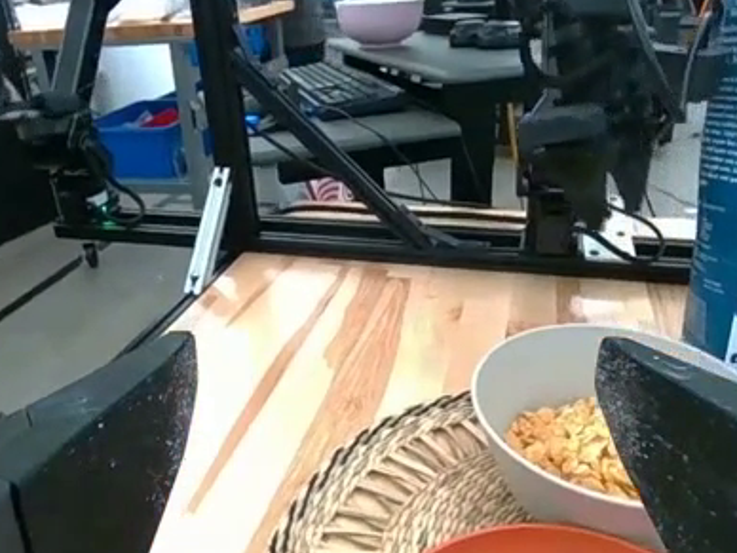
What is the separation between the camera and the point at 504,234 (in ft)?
2.535

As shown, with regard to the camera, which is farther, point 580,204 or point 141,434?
point 580,204

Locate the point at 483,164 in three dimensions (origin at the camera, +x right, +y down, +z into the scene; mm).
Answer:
(207, -204, 1121)

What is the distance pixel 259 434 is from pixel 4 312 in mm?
2634

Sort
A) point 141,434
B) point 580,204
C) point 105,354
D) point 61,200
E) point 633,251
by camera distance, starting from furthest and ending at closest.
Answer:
point 105,354 > point 61,200 > point 633,251 > point 580,204 > point 141,434

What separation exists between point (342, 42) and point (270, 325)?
114.6 cm

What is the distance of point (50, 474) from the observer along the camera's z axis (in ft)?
0.201

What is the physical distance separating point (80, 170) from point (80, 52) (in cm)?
15.8

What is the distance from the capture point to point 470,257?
0.727 m

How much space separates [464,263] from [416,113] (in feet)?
1.796

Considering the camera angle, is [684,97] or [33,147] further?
[33,147]

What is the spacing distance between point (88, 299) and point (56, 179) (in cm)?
207.8

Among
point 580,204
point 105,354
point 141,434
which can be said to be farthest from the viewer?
point 105,354

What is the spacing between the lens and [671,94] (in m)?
0.445

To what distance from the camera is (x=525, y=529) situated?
1.090ft

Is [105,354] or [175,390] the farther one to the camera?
[105,354]

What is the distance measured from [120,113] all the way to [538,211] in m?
2.998

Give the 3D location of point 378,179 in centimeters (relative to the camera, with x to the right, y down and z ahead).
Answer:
(1.8, -17.1, 108.6)

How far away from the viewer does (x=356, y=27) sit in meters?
1.438

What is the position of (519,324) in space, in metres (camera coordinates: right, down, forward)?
(0.147, 0.046, 0.611)

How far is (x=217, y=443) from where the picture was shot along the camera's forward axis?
1.554 ft

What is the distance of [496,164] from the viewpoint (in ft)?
3.694

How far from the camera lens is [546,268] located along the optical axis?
0.702m
